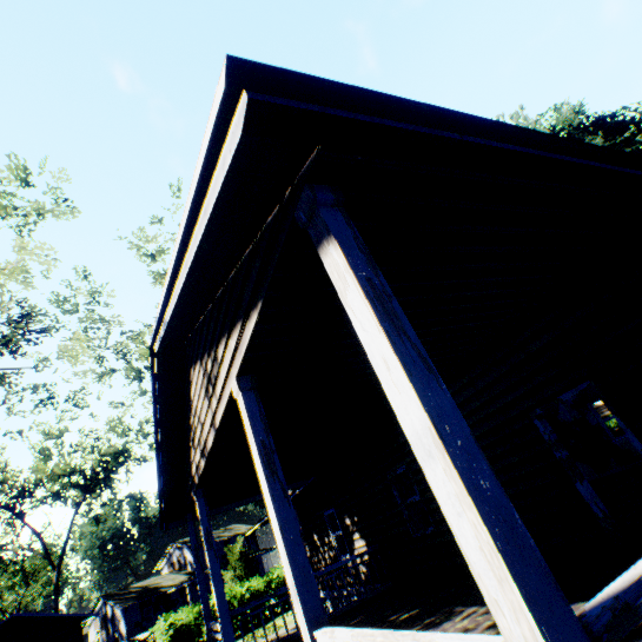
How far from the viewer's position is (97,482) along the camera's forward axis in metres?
49.8

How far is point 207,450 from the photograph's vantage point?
20.1ft

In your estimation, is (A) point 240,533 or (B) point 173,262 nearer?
(B) point 173,262

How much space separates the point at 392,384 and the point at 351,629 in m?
2.07

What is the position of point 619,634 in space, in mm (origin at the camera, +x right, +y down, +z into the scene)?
(1117, 1177, 1393)

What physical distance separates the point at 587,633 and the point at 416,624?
6.28m

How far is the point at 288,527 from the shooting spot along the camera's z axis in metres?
3.46

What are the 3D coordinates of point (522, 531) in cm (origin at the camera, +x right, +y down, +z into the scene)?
(78, 82, 145)

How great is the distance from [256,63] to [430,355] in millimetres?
5028

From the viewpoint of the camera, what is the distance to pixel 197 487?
25.1ft

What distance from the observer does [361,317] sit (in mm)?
1990

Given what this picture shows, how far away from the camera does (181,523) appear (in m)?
9.98

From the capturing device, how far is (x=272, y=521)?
141 inches

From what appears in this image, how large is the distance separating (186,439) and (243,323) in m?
5.53

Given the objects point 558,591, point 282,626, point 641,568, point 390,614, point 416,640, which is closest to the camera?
point 558,591

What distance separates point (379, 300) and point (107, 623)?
2359 inches

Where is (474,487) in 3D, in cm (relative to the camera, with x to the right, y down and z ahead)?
(61, 66, 149)

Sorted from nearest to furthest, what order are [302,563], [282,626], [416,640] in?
[416,640] < [302,563] < [282,626]

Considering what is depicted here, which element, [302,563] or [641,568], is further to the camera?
[302,563]

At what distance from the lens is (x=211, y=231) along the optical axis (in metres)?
2.69

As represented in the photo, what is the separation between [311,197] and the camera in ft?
7.51

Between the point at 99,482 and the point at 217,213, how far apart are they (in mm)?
59561

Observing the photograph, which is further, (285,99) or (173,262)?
(173,262)
